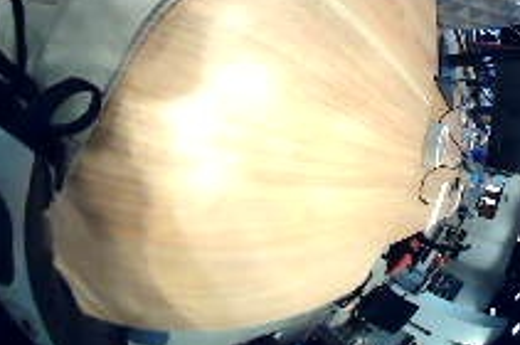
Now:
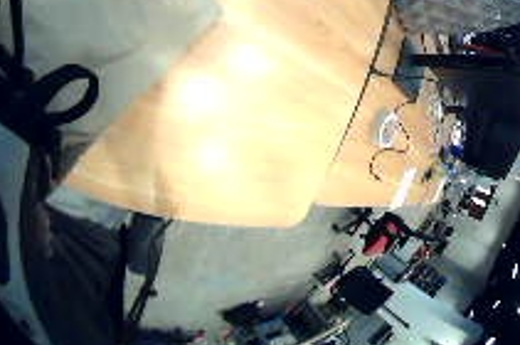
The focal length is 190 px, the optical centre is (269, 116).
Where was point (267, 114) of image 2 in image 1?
[348, 151]
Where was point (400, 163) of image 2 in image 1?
[441, 179]
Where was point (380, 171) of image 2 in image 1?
[429, 193]
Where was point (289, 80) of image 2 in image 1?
[374, 84]
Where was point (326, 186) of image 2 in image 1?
[387, 229]
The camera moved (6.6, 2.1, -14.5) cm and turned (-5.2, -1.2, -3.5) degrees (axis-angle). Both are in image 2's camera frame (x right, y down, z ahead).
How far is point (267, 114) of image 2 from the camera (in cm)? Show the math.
Match in image 1: (348, 151)
Lens distortion: small
Corrected for the turn = (348, 151) rotated by (5.2, 1.2, 3.5) degrees = (350, 138)
Shift in x = 350 − 267 = 83 px
Pixels from centre = 350 − 269 = 81 px
Depth = (focal length × move right − pixels from centre × move ahead) / shift = (190 × 6.6 − 81 × (-14.5)) / 83 = (1254 − (-1174.5)) / 83 = 2428.5 / 83 = 29.3 cm
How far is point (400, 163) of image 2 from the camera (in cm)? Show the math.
Match in image 1: (441, 179)
Lens distortion: too large to triangulate
Depth ≈ 61.4 cm
